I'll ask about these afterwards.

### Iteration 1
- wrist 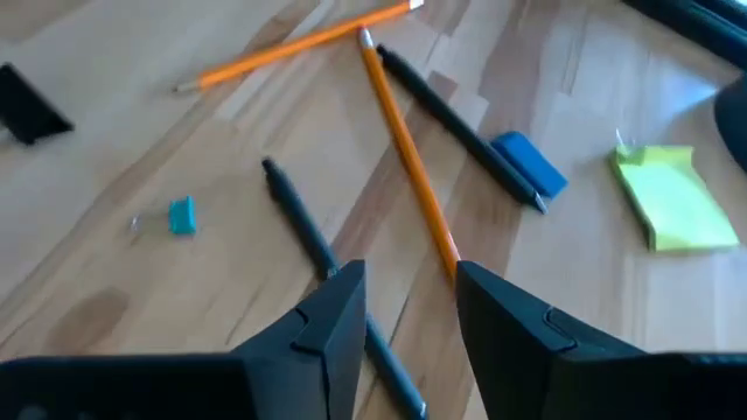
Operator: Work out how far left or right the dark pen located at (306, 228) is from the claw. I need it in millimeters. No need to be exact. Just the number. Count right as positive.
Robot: -46
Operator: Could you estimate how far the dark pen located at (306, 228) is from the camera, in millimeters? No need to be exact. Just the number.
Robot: 179

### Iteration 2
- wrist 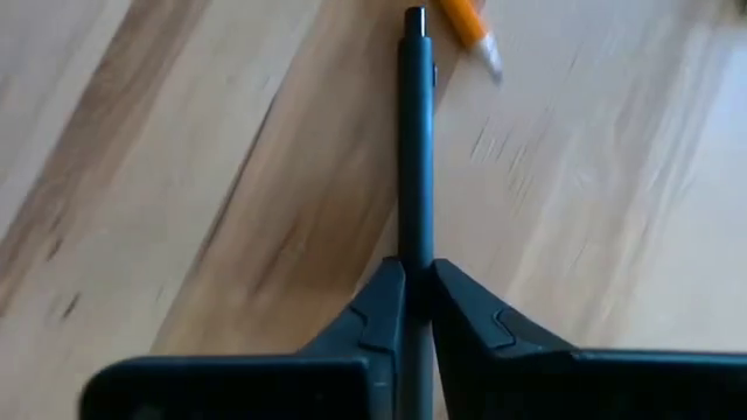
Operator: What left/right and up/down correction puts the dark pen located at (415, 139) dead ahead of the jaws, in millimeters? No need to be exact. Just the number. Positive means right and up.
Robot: (-2, +39)
